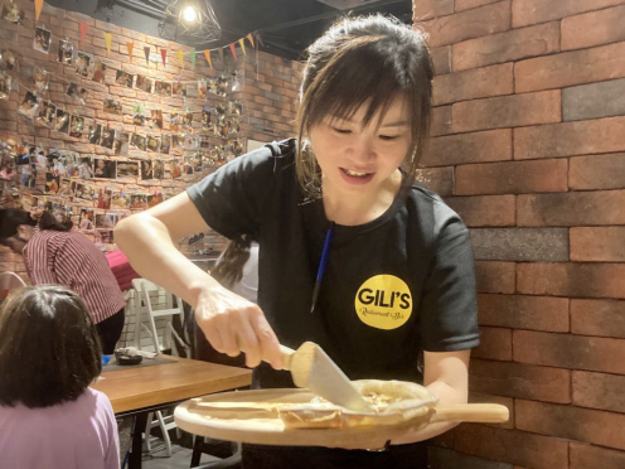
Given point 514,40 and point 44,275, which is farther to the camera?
point 44,275

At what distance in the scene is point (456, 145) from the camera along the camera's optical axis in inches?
52.0

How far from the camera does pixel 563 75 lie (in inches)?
46.2

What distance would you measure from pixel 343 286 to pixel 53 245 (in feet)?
10.3

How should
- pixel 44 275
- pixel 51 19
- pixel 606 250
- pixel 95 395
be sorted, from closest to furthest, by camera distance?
1. pixel 606 250
2. pixel 95 395
3. pixel 44 275
4. pixel 51 19

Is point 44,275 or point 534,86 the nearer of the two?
point 534,86

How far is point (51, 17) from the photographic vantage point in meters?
4.71

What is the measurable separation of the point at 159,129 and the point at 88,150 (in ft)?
2.65

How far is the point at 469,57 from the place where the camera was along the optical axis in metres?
1.30

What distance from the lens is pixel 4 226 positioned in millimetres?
4114

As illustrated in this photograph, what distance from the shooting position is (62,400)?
1.54m

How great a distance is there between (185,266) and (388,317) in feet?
1.11

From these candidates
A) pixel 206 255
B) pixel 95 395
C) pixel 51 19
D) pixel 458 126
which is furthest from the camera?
pixel 206 255

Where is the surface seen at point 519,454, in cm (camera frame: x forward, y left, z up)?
(122, -40, -42)

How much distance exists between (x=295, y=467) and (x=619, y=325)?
0.61 meters

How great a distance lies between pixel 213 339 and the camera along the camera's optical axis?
0.81 metres

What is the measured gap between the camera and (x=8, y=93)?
4334mm

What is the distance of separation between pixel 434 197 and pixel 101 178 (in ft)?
14.7

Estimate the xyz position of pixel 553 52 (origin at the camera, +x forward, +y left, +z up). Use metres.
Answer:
(1.19, -0.45, 0.34)

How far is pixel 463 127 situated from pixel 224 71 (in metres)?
5.23

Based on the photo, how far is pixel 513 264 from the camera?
48.4 inches

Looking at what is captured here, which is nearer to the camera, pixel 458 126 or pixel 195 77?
pixel 458 126

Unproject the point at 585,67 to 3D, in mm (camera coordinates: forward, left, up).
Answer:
(1147, -491, 301)
